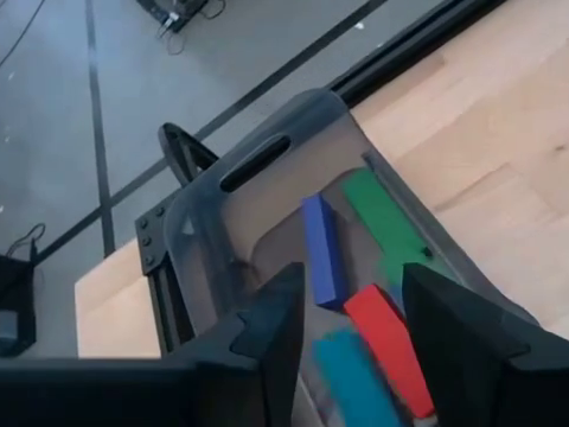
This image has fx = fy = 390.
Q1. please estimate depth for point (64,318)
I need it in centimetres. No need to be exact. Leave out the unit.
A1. 182

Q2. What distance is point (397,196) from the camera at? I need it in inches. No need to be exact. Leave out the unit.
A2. 10

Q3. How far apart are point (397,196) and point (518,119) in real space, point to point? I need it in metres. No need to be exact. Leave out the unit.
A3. 0.10

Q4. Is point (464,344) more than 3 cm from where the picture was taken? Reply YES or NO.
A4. YES.

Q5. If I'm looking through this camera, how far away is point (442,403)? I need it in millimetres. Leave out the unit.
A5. 77

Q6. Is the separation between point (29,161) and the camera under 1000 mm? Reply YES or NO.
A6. NO.

